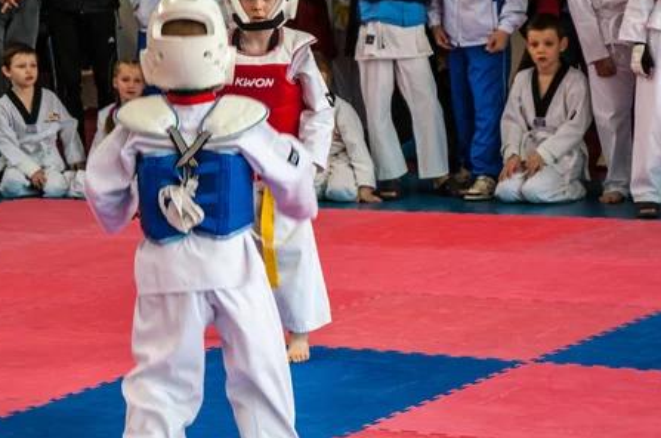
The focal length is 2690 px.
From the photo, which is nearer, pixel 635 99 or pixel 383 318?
pixel 383 318

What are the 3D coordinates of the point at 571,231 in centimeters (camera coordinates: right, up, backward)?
(141, -7, -1574)

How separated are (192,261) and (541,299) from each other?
17.5ft

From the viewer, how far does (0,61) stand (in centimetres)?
1974

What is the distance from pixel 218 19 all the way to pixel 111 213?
70 cm

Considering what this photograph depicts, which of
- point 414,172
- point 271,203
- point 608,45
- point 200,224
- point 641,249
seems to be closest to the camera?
point 200,224

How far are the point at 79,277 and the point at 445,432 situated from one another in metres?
5.51

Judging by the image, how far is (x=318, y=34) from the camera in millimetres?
19440

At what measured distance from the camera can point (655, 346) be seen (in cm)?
1105

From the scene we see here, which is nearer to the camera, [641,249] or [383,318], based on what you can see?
[383,318]

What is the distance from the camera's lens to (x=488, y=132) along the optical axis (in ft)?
60.5

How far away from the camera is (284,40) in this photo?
34.8ft

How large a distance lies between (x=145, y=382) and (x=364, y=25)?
1107 cm

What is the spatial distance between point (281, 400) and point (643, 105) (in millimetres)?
9238

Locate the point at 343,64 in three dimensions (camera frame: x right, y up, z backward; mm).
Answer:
(101, 1179, -20494)

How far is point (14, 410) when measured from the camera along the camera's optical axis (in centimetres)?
978

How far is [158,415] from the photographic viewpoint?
7.55 m

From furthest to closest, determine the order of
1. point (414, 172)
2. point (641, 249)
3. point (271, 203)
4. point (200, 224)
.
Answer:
point (414, 172) > point (641, 249) > point (271, 203) > point (200, 224)

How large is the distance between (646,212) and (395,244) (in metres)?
1.92

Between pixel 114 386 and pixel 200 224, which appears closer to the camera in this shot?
pixel 200 224

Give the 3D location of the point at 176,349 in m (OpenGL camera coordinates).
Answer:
(-0.43, -0.37, -7.54)

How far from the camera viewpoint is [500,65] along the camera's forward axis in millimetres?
18440

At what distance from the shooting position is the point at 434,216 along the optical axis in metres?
16.9
